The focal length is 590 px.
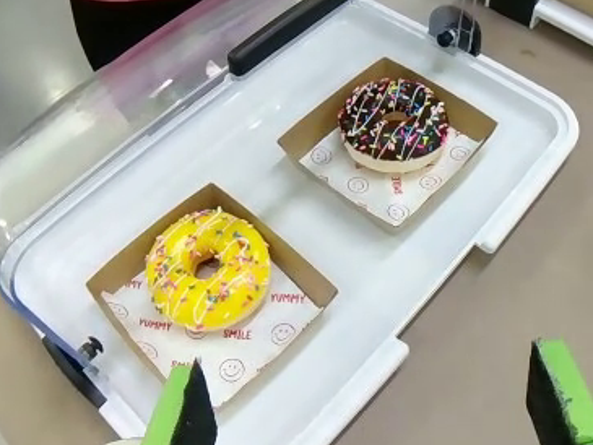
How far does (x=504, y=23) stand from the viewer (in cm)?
59.8

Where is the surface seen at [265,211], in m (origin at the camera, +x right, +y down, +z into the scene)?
(-0.026, -0.009, 0.484)

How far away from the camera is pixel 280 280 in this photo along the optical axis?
446mm

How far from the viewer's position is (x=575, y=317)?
0.415 m

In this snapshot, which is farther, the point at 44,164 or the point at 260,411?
the point at 260,411

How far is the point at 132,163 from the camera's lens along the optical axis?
311mm

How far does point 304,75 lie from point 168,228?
0.214 m

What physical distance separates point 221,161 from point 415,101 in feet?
0.579

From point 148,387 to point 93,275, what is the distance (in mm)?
96

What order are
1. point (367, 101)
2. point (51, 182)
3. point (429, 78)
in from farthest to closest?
point (429, 78) > point (367, 101) > point (51, 182)

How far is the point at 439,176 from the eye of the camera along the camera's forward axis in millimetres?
487

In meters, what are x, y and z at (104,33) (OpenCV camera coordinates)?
(-0.255, -0.242, 0.716)

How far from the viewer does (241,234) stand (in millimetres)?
436

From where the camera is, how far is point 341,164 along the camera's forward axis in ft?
1.647

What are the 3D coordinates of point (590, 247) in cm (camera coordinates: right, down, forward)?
(24.2, 2.4, 44.5)

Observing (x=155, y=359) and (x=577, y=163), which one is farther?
(x=577, y=163)

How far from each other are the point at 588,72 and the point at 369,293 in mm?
346

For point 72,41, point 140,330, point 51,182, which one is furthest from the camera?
point 72,41

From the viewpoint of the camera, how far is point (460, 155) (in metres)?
0.498

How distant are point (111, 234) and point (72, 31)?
6.222 feet

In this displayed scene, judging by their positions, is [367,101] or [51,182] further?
[367,101]

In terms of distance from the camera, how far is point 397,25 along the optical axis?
1.883ft

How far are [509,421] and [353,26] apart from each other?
1.383 ft
